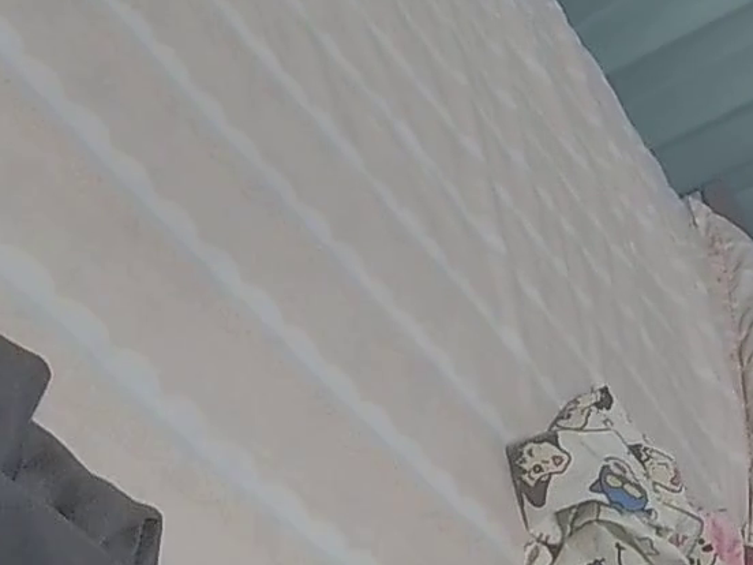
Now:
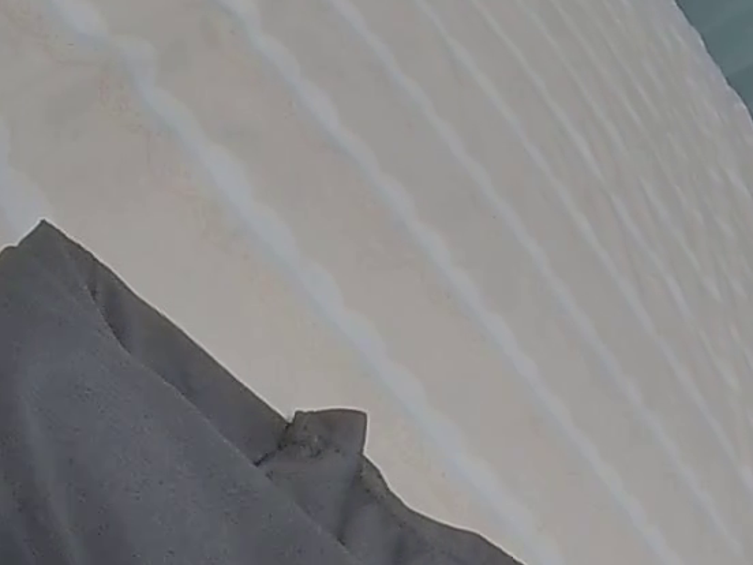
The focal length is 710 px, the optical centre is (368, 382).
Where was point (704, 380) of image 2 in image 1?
[445, 231]
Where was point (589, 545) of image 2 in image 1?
[211, 372]
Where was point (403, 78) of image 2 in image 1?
out of view
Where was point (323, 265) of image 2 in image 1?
out of view
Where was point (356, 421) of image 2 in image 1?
out of view
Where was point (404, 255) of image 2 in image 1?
out of view
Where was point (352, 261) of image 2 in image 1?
out of view
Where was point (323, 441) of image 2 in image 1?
out of view
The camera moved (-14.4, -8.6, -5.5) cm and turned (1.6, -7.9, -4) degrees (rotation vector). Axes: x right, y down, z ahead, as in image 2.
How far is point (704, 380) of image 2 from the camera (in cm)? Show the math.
Match in image 1: (445, 231)
Lens distortion: too large to triangulate
Depth ~ 54.6 cm
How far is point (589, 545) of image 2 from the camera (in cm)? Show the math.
Match in image 1: (211, 372)
Lens distortion: too large to triangulate
Depth ~ 36.5 cm
